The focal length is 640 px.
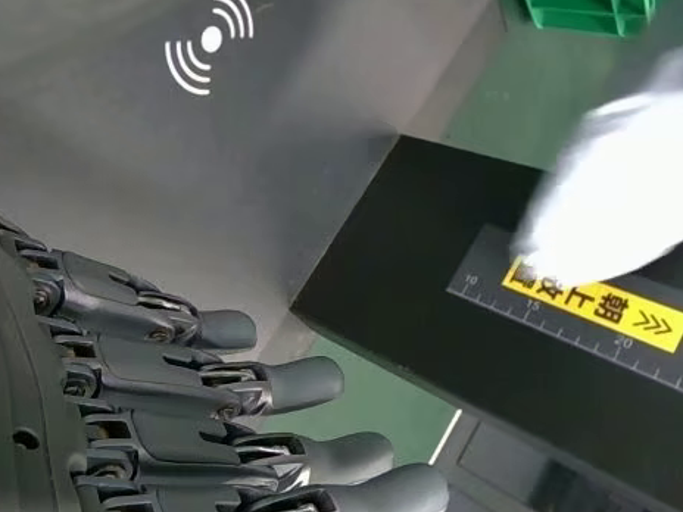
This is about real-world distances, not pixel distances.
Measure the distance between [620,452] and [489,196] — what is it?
0.16 meters

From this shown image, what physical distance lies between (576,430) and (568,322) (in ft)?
0.18

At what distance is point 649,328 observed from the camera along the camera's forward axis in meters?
0.32

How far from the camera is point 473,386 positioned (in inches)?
13.38

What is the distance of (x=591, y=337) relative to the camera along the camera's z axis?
1.073 ft

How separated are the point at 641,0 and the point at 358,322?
36.9 cm

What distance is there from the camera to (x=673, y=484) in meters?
0.28

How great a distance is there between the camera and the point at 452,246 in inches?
15.20

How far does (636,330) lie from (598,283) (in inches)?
1.21

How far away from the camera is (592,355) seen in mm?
322

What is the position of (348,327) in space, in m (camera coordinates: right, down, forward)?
(0.004, 0.043, 0.389)

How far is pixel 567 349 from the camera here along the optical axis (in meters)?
0.33

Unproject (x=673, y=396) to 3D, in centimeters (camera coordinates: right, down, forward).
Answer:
(15.2, 6.4, 29.9)

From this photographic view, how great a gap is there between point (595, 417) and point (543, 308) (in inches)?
2.43

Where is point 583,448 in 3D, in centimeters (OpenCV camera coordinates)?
(11.3, 9.0, 30.5)

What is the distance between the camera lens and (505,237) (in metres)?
0.37

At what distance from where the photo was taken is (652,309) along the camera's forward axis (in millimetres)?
321
